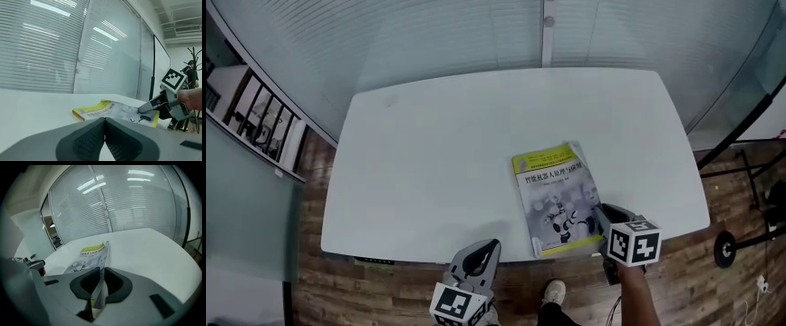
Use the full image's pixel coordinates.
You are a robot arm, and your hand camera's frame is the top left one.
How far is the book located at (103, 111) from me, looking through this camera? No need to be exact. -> Roughly 0.34 m
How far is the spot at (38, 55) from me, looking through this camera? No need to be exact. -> Roughly 0.48 m
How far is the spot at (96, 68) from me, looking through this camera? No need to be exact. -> Roughly 0.78 m
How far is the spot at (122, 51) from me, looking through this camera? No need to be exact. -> Roughly 1.00 m
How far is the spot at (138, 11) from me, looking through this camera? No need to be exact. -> Roughly 1.25 m
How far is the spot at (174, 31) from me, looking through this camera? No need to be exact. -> Roughly 2.23 m
